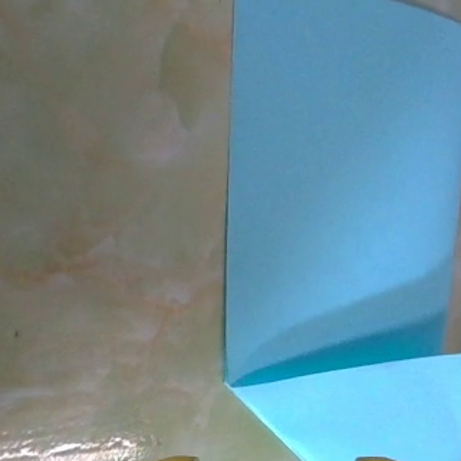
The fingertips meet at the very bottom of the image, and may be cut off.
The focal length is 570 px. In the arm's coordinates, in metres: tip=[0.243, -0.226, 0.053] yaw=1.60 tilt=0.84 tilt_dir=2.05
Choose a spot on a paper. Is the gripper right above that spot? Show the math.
Paper: pixel (354, 79)
Spot straight below the gripper: (145, 382)
Error right in the picture ≈ 0.065 m
Error up in the picture ≈ 0.070 m
Picture right, in the arm's axes = (cos(yaw), sin(yaw)) = (cos(1.60), sin(1.60)) = (-0.029, 1.000)
Picture up, in the arm's axes = (-sin(yaw), cos(yaw)) = (-1.000, -0.029)
Move = error right × picture right + error up × picture up = 0.065 × (-0.029, 1.000) + 0.070 × (-1.000, -0.029) = (-0.072, 0.063) m
New position = tip + move = (0.243, -0.226) + (-0.072, 0.063) = (0.171, -0.163) m
Length of the move = √((-0.072)² + 0.063²) = 0.096 m
Lined up (within 0.02 m)? 0.096 ≥ 0.02, so no
